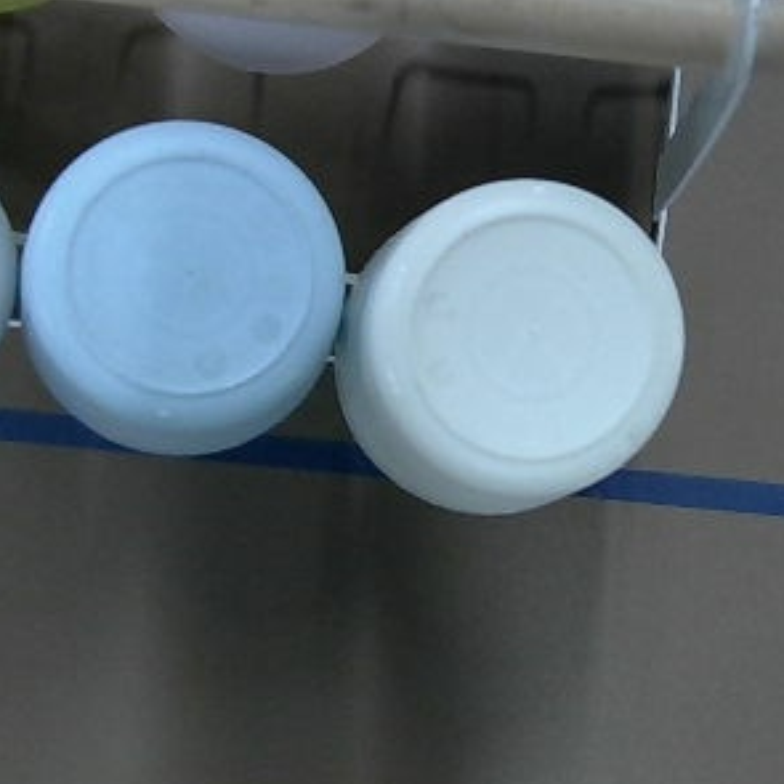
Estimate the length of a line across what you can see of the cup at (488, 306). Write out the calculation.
Real size ≈ 5.7 cm
Opposite edges: (437, 205), (579, 488)
Size in the image = √((579 − 437)² + (488 − 205)²) = 317 px
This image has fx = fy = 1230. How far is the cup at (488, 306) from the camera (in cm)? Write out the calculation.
Depth = focal length × real size / size in the image = 1230 × 5.7 / 317 = 22.1 cm
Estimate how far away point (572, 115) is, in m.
0.379
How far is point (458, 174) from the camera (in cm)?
37.9
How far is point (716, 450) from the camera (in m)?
0.374
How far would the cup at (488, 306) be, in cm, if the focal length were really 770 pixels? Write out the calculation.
Depth = focal length × real size / size in the image = 770 × 5.7 / 317 = 13.8 cm
